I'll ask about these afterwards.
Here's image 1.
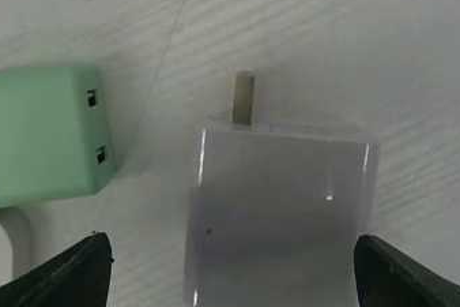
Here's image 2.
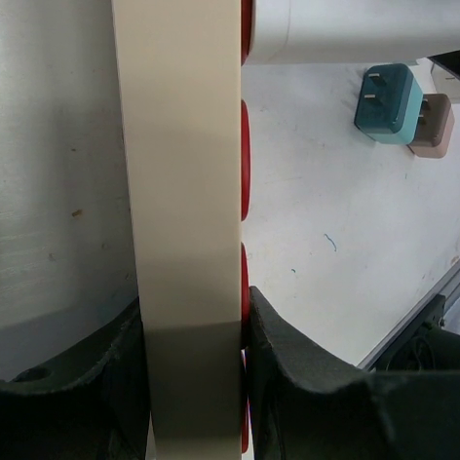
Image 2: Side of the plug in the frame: right.
